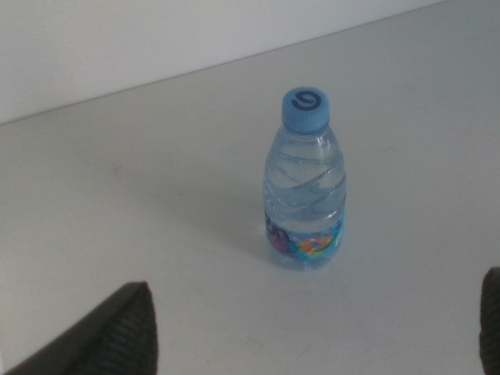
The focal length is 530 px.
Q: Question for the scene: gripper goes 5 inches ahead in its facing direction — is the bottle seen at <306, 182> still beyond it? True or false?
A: true
